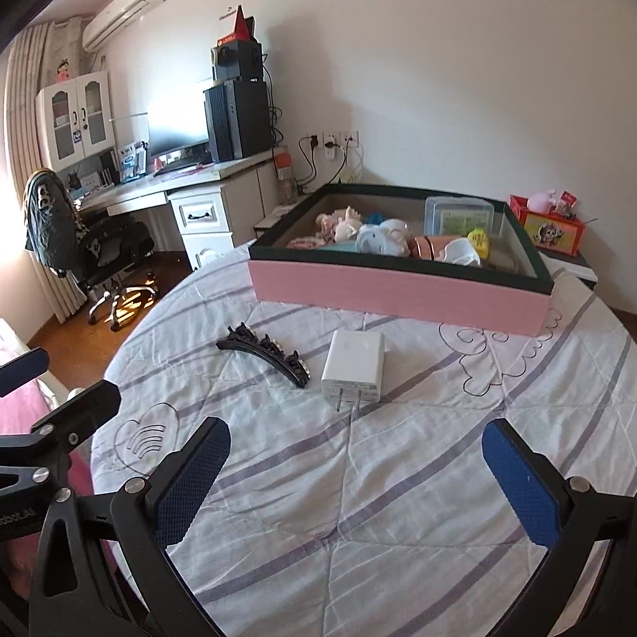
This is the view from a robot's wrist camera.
Query: in the image, relative to the white charger, is the black hair clip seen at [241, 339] left or right?
Result: left
Query: Considering only width, is the white charger too wide to pass between fingers opened to 0.07 m? Write 1 for yes and 0 for no.
Result: 0
Query: Could you check if the pink box seen at [412, 288] is to the left or right of the black hair clip in this image?
Result: right
